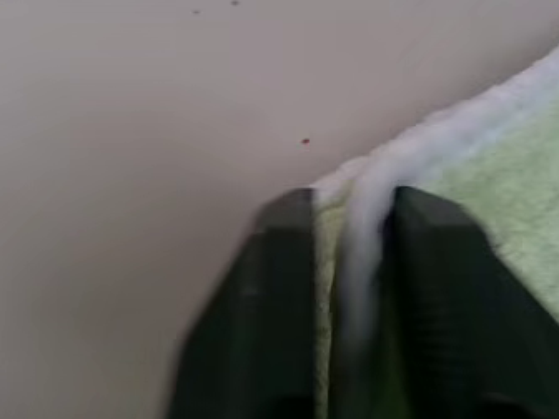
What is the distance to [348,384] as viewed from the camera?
0.267 feet

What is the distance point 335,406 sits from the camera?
8.0 centimetres

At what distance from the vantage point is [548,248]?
0.112 m

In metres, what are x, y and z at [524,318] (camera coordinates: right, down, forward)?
(0.025, 0.011, 0.068)

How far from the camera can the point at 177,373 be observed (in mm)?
68

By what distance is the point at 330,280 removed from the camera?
85 mm

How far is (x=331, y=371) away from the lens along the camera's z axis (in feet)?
0.269

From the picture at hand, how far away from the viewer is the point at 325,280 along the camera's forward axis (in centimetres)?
8.5

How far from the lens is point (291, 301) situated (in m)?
0.070

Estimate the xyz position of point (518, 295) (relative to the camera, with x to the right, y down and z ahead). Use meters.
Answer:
(0.025, 0.009, 0.070)

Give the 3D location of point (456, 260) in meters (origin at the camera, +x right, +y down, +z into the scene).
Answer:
(0.020, 0.006, 0.073)

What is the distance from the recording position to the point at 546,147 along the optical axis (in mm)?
122
